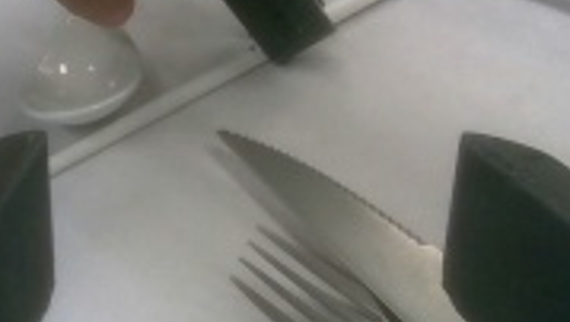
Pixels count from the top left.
### Where along the depth axis is point (x=437, y=259), counting from the camera?
0.184 m

### Could you figure out which of the white spoon near (x=78, y=87) and the serrated knife near (x=342, y=211) is farther away?
the white spoon

### For the log: distance between the serrated knife near (x=342, y=211) and the white spoon near (x=78, y=87)?
0.101 m

### For point (x=358, y=227) and point (x=250, y=122), which is farther from the camera?
point (x=250, y=122)

### distance from camera to point (x=119, y=148)?
0.226 m

### How far does point (x=316, y=78) lie from the point of view of this shot?
0.239 m

